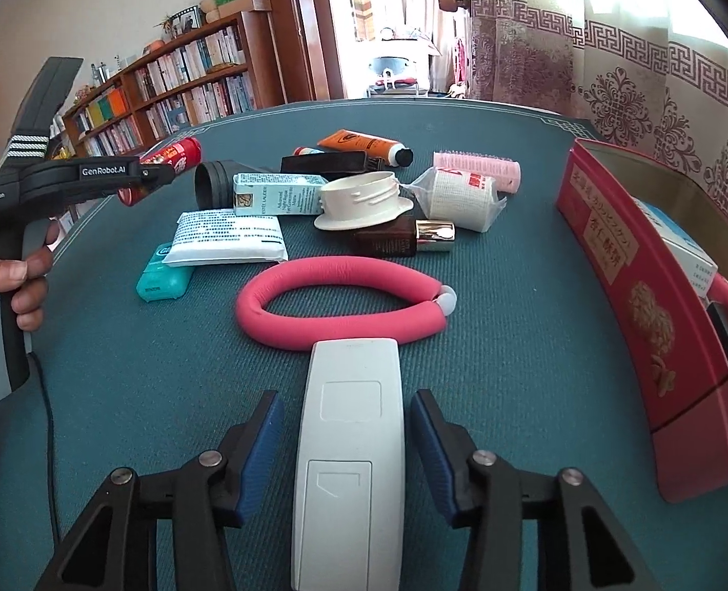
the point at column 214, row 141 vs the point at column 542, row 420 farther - the point at column 214, row 141
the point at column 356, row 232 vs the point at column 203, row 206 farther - the point at column 203, row 206
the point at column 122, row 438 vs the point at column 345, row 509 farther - the point at column 122, row 438
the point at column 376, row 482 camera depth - 9.2 cm
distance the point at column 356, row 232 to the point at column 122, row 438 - 17.6 cm
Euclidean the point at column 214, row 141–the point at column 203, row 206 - 25.7 cm
